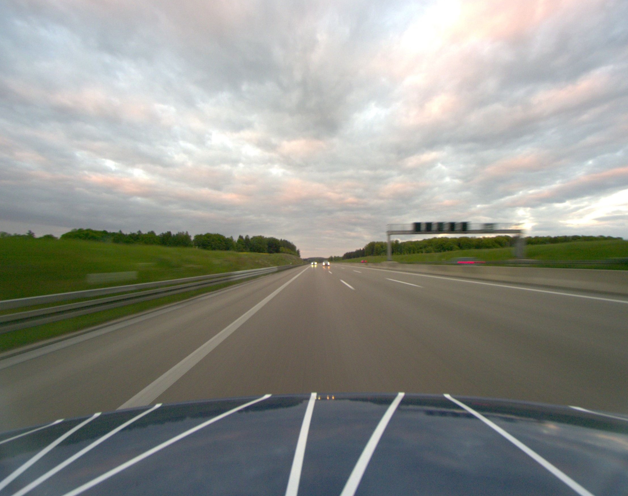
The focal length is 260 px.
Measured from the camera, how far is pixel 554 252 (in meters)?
37.0

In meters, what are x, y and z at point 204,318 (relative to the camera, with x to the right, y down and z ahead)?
(-3.38, 2.17, 7.85)

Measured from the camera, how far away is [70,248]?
1318 cm

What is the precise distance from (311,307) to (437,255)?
73432 millimetres

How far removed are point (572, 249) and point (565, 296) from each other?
36133 millimetres

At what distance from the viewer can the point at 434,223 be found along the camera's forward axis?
3979 centimetres

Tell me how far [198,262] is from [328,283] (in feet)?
38.5

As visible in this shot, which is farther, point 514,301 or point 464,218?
point 464,218

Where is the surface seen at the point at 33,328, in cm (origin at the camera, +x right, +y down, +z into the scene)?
(-533, 154, 484)

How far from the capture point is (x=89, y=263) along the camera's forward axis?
12.1 m

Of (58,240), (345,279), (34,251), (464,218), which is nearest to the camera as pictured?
(34,251)

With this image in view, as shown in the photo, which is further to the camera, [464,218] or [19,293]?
[464,218]

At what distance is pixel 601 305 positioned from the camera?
7.74 meters

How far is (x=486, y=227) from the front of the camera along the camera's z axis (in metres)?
39.8

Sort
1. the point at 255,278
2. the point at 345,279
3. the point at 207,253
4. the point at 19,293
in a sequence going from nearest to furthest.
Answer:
the point at 19,293
the point at 345,279
the point at 255,278
the point at 207,253

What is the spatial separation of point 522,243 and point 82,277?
167 ft

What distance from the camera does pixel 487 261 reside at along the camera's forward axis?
1095 inches

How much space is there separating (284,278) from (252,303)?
14304 mm

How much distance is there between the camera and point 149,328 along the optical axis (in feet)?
22.4

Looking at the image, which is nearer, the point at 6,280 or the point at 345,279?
the point at 6,280

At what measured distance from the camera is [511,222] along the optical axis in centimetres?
3981

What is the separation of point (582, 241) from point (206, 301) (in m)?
48.1

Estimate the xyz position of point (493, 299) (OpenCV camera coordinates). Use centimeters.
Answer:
(669, 193, 951)
